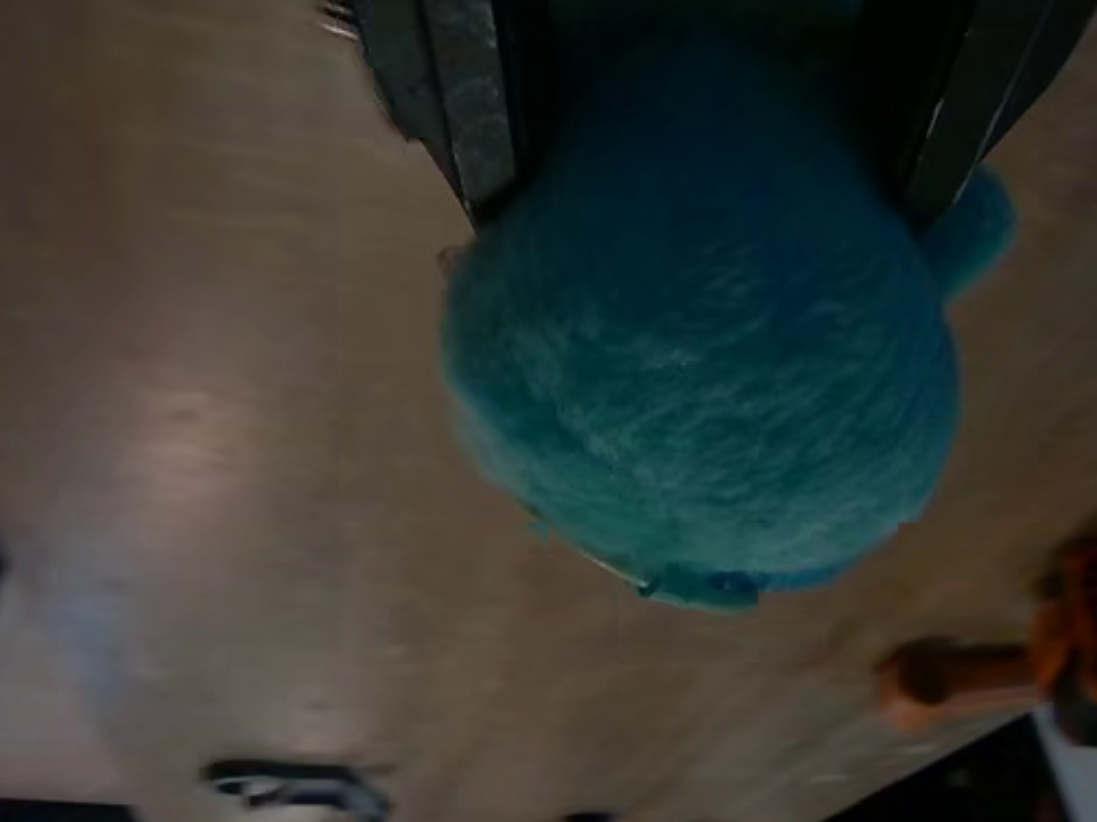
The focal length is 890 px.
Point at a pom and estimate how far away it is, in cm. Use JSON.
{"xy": [704, 370], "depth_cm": 7.8}
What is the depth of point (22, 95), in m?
0.207
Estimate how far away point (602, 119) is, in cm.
8.5
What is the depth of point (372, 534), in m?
0.385
